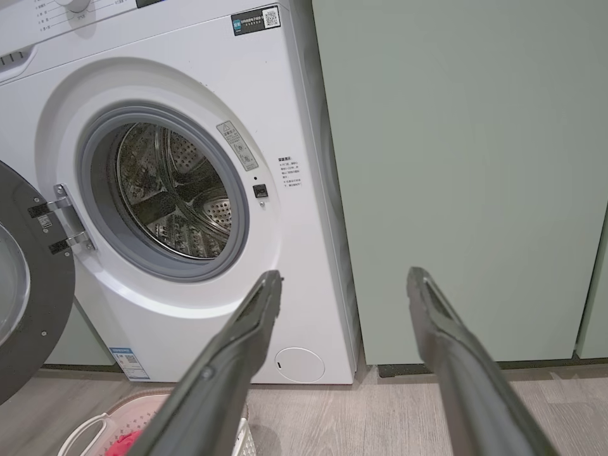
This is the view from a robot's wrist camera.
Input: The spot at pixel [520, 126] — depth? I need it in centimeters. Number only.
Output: 39.6
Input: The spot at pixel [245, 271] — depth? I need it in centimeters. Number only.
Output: 61.7
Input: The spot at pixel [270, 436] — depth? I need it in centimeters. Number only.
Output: 63.3
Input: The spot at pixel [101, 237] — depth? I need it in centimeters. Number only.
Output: 66.2
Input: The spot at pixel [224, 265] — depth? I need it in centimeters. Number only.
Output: 62.2
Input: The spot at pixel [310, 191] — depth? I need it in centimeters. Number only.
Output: 49.3
